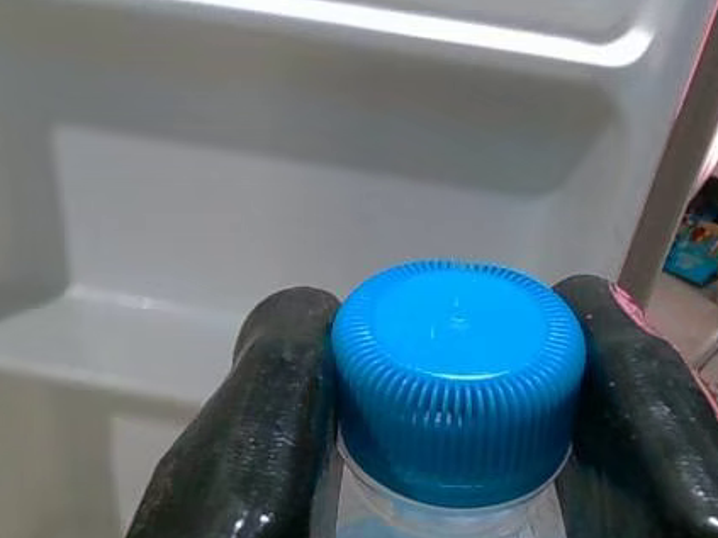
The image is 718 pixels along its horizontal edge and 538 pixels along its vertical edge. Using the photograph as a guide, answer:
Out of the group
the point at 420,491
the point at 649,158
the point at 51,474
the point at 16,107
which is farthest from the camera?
the point at 51,474

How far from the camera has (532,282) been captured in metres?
0.089

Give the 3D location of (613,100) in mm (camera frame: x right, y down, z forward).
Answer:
(103, -68, 270)

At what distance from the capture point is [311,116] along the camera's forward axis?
347 millimetres

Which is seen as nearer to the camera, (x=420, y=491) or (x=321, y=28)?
(x=420, y=491)

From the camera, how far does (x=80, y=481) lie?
21.30 inches

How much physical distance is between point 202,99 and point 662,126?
8.80 inches

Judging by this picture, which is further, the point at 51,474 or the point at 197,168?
the point at 51,474

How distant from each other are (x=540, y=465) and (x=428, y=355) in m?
0.018

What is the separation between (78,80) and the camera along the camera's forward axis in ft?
1.185

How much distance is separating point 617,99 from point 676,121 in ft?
0.083

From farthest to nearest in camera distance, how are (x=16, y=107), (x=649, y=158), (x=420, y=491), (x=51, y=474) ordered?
(x=51, y=474)
(x=16, y=107)
(x=649, y=158)
(x=420, y=491)

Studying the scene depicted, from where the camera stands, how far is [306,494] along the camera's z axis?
6.0 centimetres

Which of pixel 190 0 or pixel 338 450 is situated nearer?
pixel 338 450

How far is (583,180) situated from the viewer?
31.4 centimetres

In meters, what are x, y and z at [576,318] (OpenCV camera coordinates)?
(0.027, 0.006, 0.084)

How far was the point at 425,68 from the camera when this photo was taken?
0.316 m

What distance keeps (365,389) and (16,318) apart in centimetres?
39.2

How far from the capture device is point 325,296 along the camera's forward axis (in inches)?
3.56

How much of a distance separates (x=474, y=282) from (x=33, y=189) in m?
0.376

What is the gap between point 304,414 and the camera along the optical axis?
67mm

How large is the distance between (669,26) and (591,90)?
4.2cm

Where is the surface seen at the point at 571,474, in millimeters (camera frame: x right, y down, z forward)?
(26, 25, 82)
